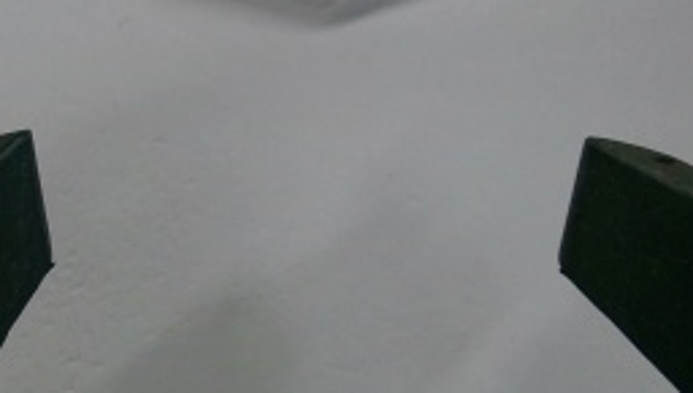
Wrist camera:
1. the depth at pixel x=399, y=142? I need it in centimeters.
17.9 cm or so.
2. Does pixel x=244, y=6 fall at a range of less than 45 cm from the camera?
Yep.
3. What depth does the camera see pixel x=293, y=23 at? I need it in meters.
0.198 m or so.
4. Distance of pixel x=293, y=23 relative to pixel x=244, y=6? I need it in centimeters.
About 1.8 cm, straight-line.
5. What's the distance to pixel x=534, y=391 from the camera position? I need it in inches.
Its depth is about 5.9 in.
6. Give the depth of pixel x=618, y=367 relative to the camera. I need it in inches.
Close to 6.1 in.
